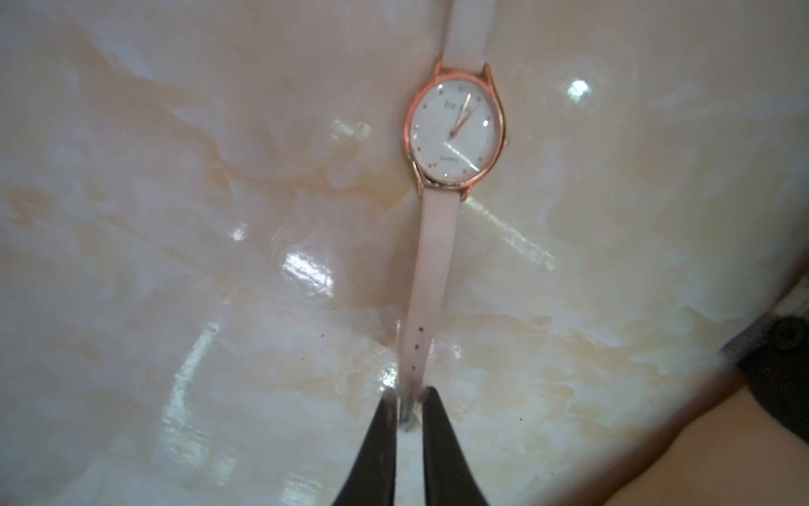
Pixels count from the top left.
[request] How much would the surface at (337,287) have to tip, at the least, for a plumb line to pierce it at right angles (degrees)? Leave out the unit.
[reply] 0
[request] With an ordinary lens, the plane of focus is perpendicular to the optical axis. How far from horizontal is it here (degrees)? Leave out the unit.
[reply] 20
